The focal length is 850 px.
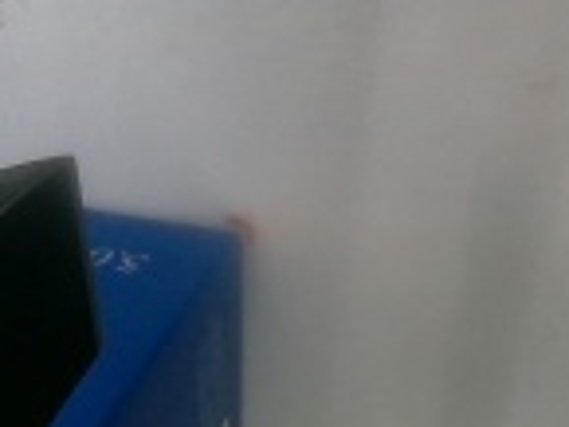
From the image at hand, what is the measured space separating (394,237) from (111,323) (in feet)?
0.281

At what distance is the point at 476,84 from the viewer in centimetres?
23.3

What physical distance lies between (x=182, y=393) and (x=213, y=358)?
0.025 m

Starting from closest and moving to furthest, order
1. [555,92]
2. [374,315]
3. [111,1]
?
[555,92], [111,1], [374,315]

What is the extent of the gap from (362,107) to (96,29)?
0.081 metres

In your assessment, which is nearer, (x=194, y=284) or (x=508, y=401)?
(x=194, y=284)

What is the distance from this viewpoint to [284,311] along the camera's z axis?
0.919 feet

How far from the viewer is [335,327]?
10.94 inches

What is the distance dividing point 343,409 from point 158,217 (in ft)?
0.290

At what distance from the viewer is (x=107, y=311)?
22.9 cm

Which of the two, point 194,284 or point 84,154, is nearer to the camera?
point 194,284

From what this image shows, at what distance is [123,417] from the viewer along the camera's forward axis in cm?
20.0

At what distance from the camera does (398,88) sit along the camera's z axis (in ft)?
0.784

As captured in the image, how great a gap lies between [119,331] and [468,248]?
10.2 cm

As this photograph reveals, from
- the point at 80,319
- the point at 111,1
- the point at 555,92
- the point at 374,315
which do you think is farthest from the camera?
the point at 374,315

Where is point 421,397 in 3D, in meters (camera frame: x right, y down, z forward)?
(0.046, 0.061, 0.281)

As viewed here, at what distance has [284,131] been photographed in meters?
0.254

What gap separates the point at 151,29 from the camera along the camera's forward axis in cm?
25.1

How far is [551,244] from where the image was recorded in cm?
24.7

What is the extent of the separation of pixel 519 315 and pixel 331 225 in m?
0.065

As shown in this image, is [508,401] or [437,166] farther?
[508,401]

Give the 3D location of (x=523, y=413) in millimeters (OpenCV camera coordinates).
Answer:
(78, 65, 274)

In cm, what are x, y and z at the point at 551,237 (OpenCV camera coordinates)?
(7.9, 0.7, 24.6)
